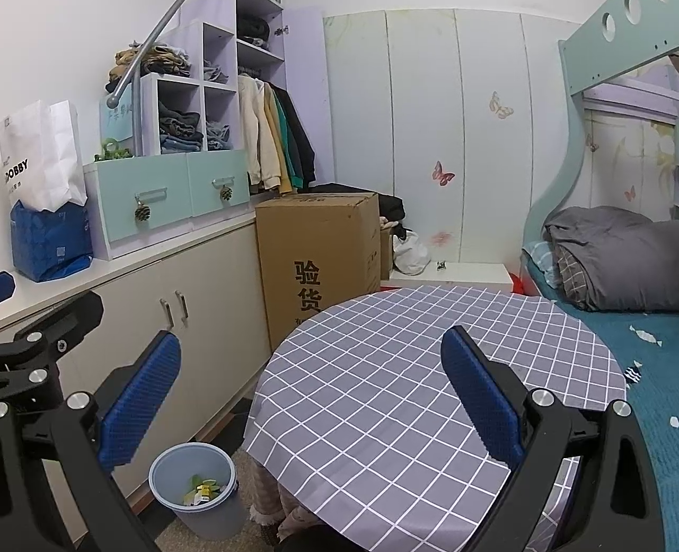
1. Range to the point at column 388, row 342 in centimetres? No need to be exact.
53
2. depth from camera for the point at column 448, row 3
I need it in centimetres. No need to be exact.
126
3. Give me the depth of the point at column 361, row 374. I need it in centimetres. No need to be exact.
45
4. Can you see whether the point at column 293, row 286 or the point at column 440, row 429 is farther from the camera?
point at column 293, row 286
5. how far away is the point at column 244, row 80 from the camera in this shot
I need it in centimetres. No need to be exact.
125
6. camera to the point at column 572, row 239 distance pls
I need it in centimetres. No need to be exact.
117
